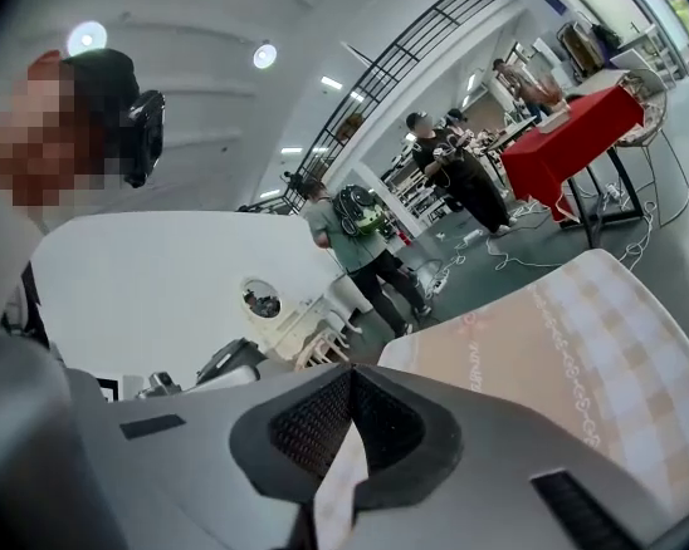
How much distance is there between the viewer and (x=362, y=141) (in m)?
3.858

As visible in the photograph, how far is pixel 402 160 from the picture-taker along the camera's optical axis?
12.586 ft

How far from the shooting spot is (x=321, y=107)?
3.990 metres

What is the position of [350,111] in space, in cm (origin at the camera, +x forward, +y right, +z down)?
(380.0, 9.8, -405.9)

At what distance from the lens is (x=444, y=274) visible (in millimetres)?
2038

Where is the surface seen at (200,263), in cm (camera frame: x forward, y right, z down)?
(211.2, -184.3, -14.6)

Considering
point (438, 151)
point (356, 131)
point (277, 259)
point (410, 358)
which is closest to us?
point (410, 358)

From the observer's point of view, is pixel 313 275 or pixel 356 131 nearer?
pixel 313 275

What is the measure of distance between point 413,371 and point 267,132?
20.860ft

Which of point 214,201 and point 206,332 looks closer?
point 206,332

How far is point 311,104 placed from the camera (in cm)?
397.1

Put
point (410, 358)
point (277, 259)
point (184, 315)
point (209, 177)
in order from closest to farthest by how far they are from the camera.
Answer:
point (410, 358)
point (184, 315)
point (277, 259)
point (209, 177)

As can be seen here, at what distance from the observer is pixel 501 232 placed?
5.472 ft

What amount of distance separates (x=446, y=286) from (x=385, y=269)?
741 mm

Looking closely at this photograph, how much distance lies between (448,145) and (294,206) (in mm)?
5260

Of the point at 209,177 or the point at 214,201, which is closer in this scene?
the point at 209,177

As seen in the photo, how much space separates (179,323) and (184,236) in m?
1.213

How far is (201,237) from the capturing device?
7.474 feet

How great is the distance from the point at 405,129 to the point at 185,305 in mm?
5437

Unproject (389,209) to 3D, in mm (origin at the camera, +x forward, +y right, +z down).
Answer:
(4449, 1096, -1637)

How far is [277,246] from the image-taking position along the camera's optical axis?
3.026m

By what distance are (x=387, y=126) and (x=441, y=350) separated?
464.7 cm

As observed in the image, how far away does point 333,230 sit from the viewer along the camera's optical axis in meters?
1.531
